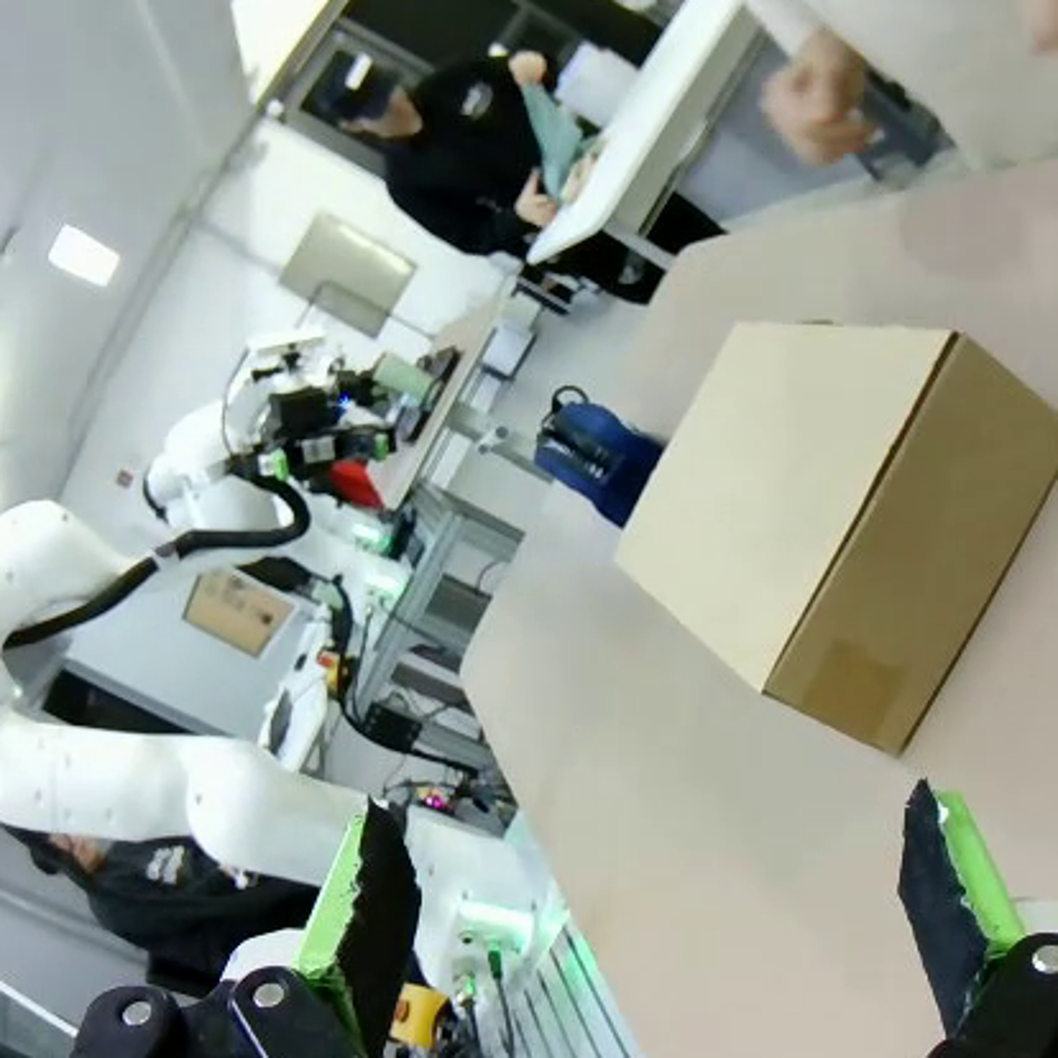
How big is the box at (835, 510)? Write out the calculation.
True size ≈ 18.2 cm
Edges: (744, 679), (933, 331)
Size in the image = √((933 − 744)² + (679 − 331)²) = 396 px
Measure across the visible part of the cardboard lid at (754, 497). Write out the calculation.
True size ≈ 18.7 cm
Edges: (686, 625), (845, 327)
Size in the image = √((845 − 686)² + (625 − 327)²) = 338 px
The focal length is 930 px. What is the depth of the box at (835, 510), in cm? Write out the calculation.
Depth = focal length × true size ÷ size in the image = 930 × 18.2 ÷ 396 = 42.7 cm
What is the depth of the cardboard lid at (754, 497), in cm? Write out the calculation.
Depth = focal length × true size ÷ size in the image = 930 × 18.7 ÷ 338 = 51.5 cm
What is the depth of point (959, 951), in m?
0.117
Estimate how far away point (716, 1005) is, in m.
0.452
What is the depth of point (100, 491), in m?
5.384
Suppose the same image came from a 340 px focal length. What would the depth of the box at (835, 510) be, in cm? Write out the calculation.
Depth = focal length × true size ÷ size in the image = 340 × 18.2 ÷ 396 = 15.6 cm
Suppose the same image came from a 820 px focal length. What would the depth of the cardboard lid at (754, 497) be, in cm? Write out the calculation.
Depth = focal length × true size ÷ size in the image = 820 × 18.7 ÷ 338 = 45.4 cm
